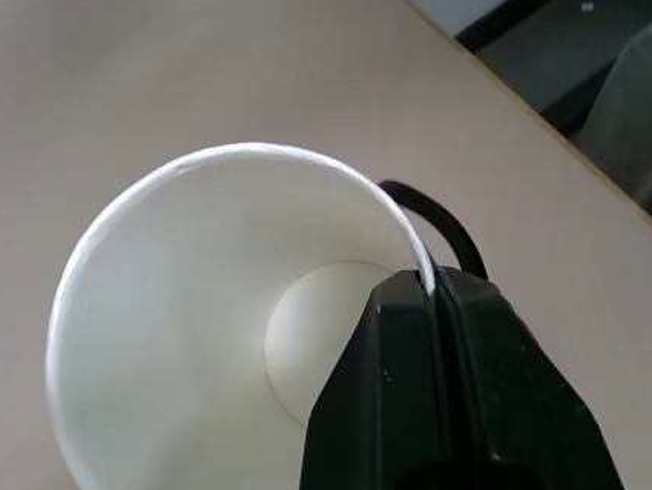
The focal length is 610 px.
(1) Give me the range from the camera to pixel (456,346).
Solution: Roughly 7.1 cm from the viewpoint.
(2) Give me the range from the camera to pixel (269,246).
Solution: Roughly 14.3 cm from the viewpoint.
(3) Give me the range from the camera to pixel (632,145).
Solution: Roughly 42.0 cm from the viewpoint.
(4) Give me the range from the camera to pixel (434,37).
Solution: Roughly 34.3 cm from the viewpoint.
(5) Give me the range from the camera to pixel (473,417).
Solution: Roughly 6.2 cm from the viewpoint.
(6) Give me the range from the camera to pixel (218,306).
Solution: Roughly 14.5 cm from the viewpoint.
